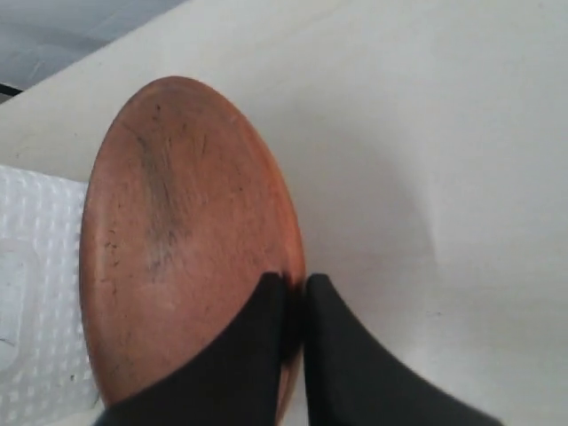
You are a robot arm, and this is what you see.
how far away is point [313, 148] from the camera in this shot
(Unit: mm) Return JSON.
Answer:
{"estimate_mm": 184}
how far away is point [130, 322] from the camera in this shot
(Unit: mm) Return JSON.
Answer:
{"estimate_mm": 193}
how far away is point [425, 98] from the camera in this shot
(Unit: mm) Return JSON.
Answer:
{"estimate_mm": 158}
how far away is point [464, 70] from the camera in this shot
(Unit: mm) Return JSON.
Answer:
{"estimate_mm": 151}
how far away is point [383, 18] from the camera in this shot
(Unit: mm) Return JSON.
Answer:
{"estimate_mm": 170}
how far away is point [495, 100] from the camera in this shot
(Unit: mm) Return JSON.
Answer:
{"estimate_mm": 144}
